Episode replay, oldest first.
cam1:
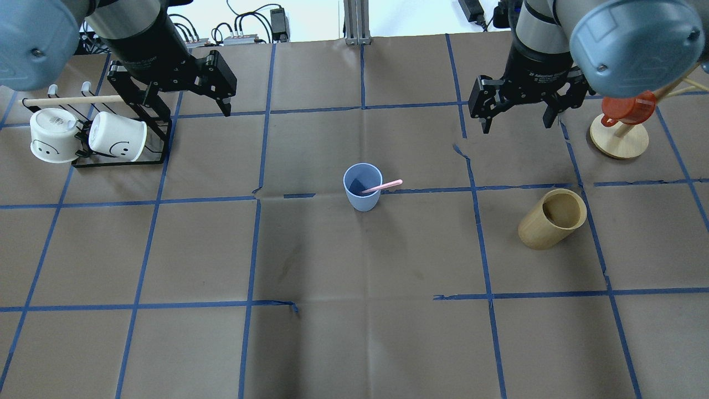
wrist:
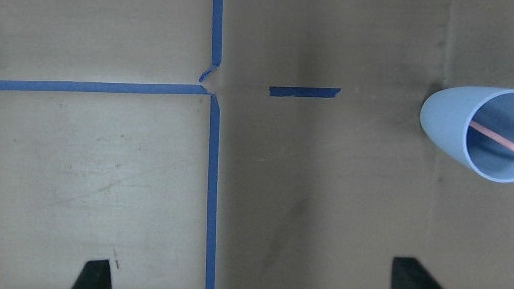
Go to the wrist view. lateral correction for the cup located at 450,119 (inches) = right by 7.6
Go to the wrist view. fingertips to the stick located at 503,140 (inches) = 13.7
